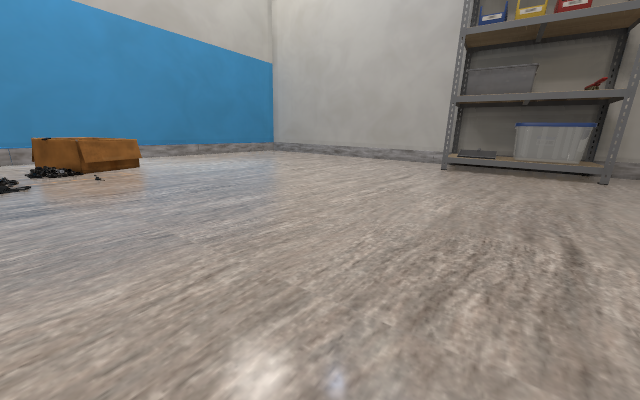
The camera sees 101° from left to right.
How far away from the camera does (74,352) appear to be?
30.8cm

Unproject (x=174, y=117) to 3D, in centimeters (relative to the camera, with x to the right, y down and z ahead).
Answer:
(-131.9, -74.8, 241.9)

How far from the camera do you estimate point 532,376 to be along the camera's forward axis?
0.963ft

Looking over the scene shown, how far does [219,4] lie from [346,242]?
3.00 metres

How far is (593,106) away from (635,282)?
202.3 centimetres

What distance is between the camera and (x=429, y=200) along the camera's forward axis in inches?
42.03

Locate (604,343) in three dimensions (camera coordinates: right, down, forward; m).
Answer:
(0.367, 0.185, 0.344)

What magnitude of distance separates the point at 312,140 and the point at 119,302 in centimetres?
291.1

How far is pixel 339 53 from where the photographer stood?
2776mm

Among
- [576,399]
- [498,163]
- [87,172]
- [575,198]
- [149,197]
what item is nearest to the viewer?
[576,399]

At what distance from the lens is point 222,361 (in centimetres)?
30.2

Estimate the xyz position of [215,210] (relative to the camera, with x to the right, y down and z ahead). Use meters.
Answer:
(-0.337, 0.034, 0.860)

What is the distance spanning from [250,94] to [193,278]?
300.2 cm

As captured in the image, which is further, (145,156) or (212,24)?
(212,24)

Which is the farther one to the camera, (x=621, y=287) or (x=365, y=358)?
(x=621, y=287)

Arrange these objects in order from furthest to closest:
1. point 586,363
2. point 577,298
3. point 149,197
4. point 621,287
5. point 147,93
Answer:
1. point 147,93
2. point 149,197
3. point 621,287
4. point 577,298
5. point 586,363

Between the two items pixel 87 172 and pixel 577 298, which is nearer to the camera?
pixel 577 298

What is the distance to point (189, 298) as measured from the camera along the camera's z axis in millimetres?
412

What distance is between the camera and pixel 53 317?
363mm

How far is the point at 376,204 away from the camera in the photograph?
38.81 inches

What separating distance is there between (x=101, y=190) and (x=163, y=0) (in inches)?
78.53

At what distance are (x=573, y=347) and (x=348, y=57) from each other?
2905mm

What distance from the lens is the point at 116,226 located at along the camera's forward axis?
69.9 cm
